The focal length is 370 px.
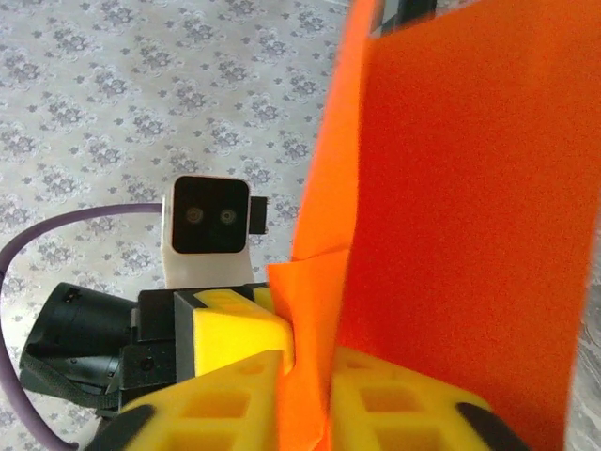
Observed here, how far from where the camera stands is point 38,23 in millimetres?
566

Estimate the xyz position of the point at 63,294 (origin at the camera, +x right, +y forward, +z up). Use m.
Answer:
(-0.148, 0.226, -0.043)

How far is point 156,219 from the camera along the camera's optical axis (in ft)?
2.07

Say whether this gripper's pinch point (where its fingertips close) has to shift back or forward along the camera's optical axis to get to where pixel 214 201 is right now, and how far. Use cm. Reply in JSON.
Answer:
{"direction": "forward", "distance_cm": 10.4}

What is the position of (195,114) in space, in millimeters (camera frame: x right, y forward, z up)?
(-182, 627, 192)

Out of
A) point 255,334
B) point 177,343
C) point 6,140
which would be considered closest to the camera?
point 255,334

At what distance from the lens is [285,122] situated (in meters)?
0.66

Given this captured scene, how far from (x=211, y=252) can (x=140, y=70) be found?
1.746 ft

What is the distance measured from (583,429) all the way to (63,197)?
0.69 m

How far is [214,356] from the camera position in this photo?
0.13 m

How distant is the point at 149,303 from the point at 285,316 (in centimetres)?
8.3

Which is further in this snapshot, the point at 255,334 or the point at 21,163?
the point at 21,163

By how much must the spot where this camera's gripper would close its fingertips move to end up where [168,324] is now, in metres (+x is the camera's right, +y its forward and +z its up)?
(-0.065, 0.082, -0.012)

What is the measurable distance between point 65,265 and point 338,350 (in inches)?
25.34

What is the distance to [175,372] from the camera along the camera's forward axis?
17.3cm

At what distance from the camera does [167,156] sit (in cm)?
62.3

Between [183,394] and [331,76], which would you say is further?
[331,76]

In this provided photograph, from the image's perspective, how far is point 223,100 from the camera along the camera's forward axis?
0.63 meters

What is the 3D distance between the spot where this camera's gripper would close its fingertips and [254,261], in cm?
58.1

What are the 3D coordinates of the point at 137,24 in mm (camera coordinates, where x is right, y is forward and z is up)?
(-269, 595, 330)

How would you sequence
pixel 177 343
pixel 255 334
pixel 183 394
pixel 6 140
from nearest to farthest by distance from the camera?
1. pixel 183 394
2. pixel 255 334
3. pixel 177 343
4. pixel 6 140

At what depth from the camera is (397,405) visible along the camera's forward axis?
0.234ft

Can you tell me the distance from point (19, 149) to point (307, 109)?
1.553ft

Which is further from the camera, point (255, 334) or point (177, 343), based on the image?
point (177, 343)

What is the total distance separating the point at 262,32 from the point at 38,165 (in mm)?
430

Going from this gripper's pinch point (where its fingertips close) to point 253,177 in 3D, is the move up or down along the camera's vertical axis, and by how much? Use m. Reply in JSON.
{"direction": "up", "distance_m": 0.122}

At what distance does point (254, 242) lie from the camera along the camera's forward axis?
66.6cm
